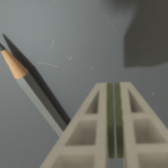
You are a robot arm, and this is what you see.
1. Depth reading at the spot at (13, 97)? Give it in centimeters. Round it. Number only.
13
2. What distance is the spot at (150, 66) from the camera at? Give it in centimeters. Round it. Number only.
11
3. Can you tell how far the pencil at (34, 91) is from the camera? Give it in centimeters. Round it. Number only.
11
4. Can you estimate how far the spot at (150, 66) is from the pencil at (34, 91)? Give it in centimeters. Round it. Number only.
6
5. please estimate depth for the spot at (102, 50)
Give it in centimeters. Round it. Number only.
10
